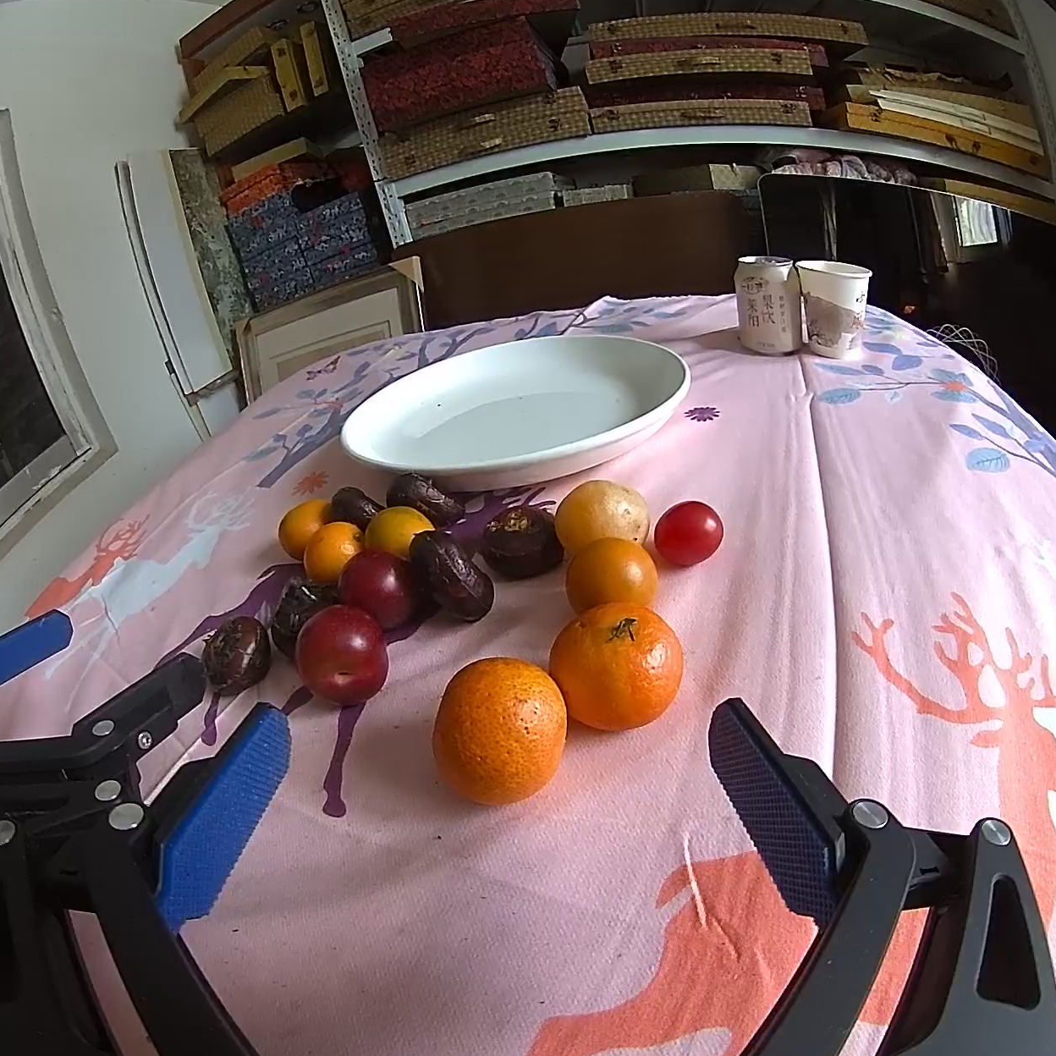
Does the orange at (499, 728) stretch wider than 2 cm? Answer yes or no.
yes
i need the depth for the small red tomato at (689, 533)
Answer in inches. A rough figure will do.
roughly 9 in
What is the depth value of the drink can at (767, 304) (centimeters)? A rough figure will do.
roughly 39 cm
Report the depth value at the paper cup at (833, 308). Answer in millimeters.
roughly 349 mm
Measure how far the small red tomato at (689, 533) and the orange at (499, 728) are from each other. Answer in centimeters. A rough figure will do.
roughly 13 cm
